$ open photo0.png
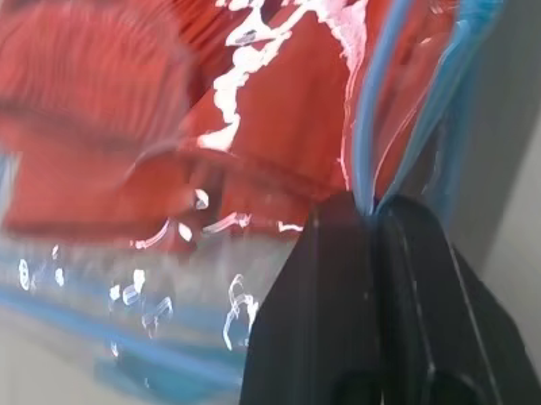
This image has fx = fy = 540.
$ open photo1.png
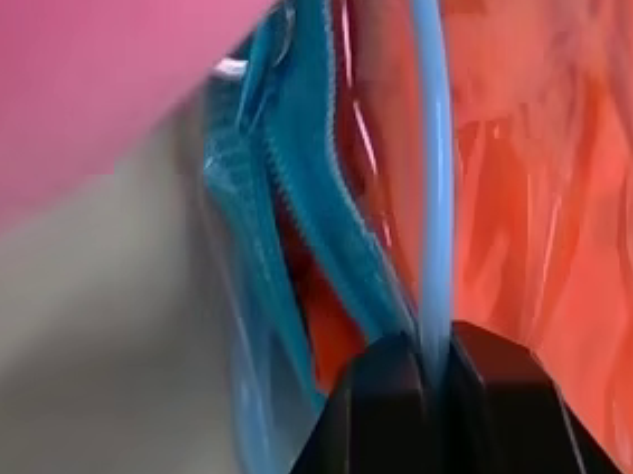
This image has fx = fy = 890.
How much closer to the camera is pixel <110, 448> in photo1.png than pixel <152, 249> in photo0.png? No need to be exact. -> 3 centimetres
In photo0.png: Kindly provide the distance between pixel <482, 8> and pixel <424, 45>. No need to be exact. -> 1 centimetre
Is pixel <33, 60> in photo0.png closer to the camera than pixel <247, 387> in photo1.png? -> No
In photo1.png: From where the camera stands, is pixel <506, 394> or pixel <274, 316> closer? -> Pixel <506, 394>
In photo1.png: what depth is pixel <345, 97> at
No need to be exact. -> 11 centimetres
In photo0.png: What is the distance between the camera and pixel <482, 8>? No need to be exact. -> 8 centimetres
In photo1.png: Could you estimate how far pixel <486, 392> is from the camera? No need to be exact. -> 7 centimetres
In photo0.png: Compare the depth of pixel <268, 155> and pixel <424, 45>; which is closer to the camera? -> Pixel <424, 45>
